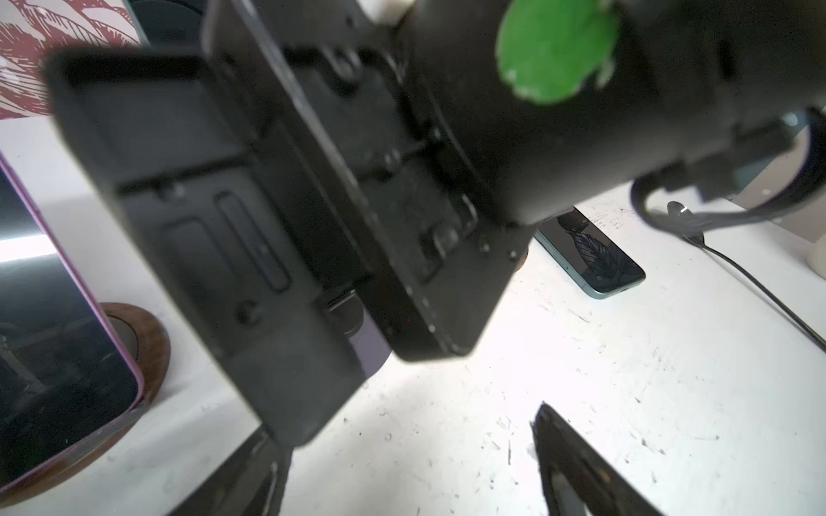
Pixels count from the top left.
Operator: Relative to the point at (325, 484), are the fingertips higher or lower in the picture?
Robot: The fingertips are higher in the picture.
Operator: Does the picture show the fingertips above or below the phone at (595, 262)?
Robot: The fingertips appear below the phone at (595, 262) in the picture.
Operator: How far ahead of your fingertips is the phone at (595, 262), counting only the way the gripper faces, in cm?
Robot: About 17.4 cm, forward only.
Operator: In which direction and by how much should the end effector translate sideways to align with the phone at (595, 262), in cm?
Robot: My estimate is 17.1 cm right.
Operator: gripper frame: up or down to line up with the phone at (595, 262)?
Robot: It's down in the gripper's frame.
